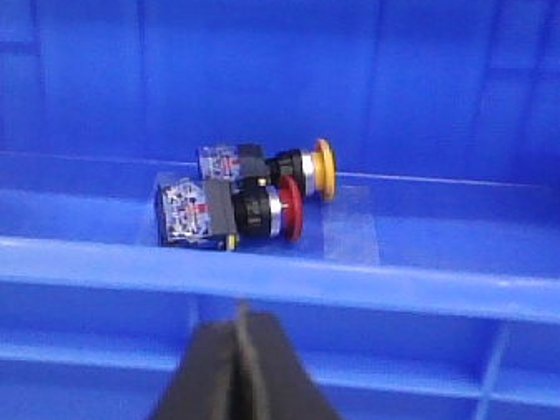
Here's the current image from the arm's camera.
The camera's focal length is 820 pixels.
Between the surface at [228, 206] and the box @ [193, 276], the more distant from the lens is the surface at [228, 206].
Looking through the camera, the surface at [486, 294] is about 18.6 centimeters away.
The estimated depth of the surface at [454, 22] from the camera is 46.7 centimeters.
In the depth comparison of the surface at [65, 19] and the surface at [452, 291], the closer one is the surface at [452, 291].
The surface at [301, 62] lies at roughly 48.2 centimeters from the camera.
